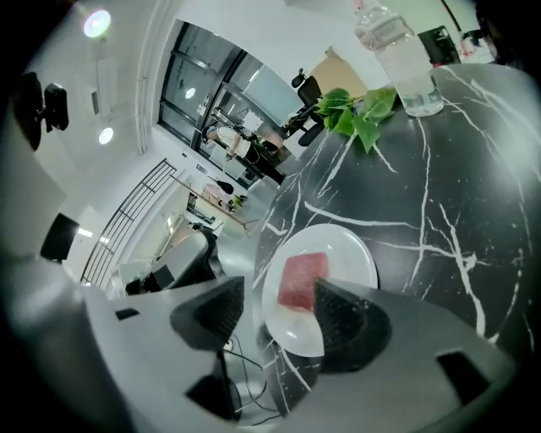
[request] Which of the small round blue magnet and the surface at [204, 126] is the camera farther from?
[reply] small round blue magnet not visible
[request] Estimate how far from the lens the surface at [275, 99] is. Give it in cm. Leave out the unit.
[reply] 230
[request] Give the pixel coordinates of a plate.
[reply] [345, 243]
